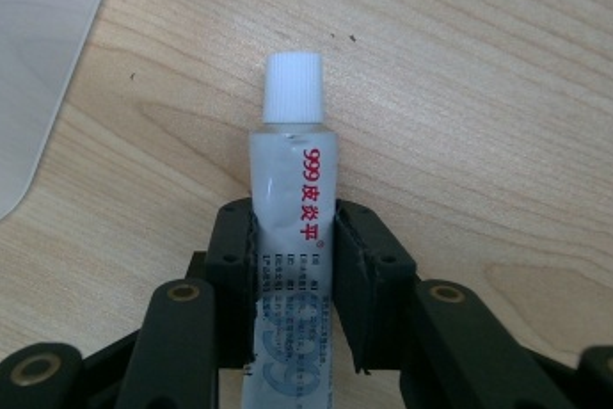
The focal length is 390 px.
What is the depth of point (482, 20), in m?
0.102
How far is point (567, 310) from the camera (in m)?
0.112
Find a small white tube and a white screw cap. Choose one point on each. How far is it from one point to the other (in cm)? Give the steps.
Small white tube: at (294, 162), depth: about 8.3 cm
White screw cap: at (294, 84), depth: about 8.1 cm
Difference across the image: about 1.6 cm
Depth difference = 8.3 - 8.1 = 0.2 cm
Distance = sqrt(difference across the image^2 + depth difference^2) = sqrt(1.6^2 + 0.2^2) = 1.6 cm
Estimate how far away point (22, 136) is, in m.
0.113
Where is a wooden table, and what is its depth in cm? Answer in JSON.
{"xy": [509, 127], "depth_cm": 10.6}
